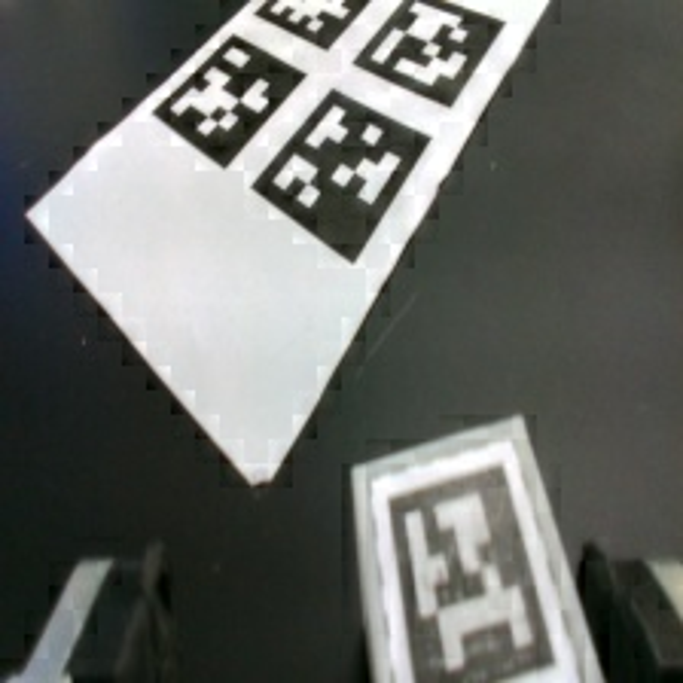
Which is nearer in depth, point (330, 285) or point (28, 132)? -> Pretty sure it's point (330, 285).
Estimate the camera's range to point (562, 538). Round it. -> That's 11 cm.
Estimate the distance that separates point (28, 132) and point (80, 400). Round it. -> roughly 11 cm
Which has the lower depth value, point (306, 175) or point (80, 400)? -> Point (80, 400) sits closer.
distance point (306, 175) and point (330, 285)
Round it. -> Somewhere around 4 cm.
Depth estimate for point (126, 458), please. Round it. -> Roughly 13 cm from the viewpoint.
